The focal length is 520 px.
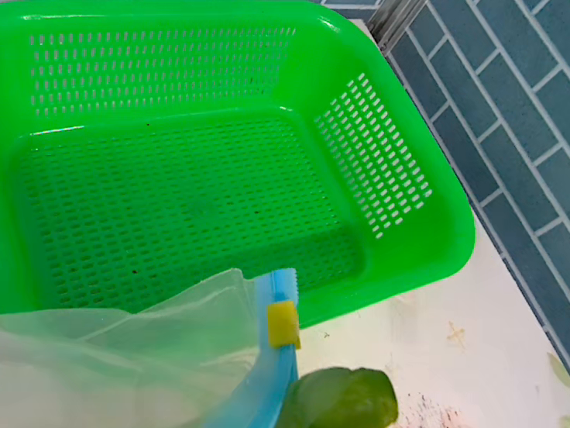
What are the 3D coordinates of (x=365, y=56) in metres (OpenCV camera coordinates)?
(0.069, -0.133, 0.506)

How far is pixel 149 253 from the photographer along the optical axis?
0.407 meters

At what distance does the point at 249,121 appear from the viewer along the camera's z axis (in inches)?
20.92

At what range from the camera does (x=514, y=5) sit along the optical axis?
62.9 centimetres

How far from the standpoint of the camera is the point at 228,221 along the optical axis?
46.0cm

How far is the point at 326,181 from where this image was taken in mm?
537

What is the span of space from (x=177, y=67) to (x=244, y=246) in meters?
0.158

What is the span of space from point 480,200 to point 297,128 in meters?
0.279

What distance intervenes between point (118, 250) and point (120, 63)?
5.63 inches

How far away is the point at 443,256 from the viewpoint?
0.423m

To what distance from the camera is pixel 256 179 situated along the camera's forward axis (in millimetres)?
499

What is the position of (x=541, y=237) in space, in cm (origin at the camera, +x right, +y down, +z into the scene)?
(28.8, 2.9, 64.6)

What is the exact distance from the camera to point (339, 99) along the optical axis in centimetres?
52.8

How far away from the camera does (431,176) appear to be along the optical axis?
460 millimetres

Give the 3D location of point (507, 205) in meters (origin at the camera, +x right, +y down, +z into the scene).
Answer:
(0.260, -0.006, 0.672)

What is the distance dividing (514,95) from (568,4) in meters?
0.098
